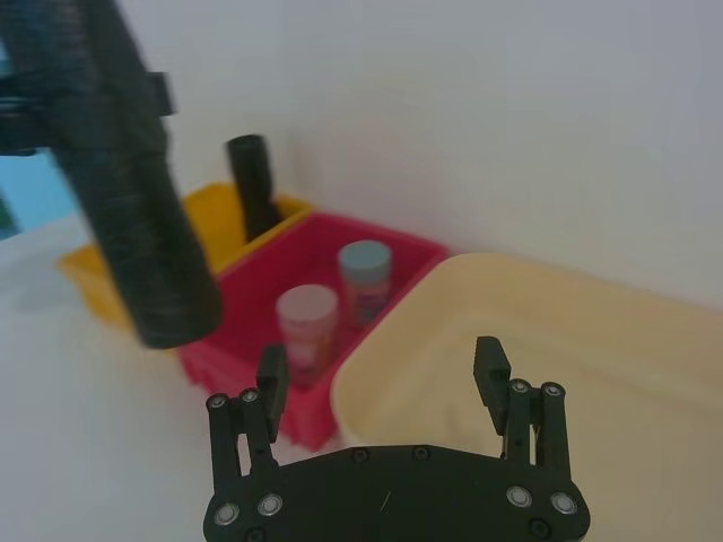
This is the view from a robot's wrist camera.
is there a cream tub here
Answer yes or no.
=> yes
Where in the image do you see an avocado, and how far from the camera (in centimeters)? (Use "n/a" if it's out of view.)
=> n/a
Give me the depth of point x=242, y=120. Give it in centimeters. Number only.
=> 56.3
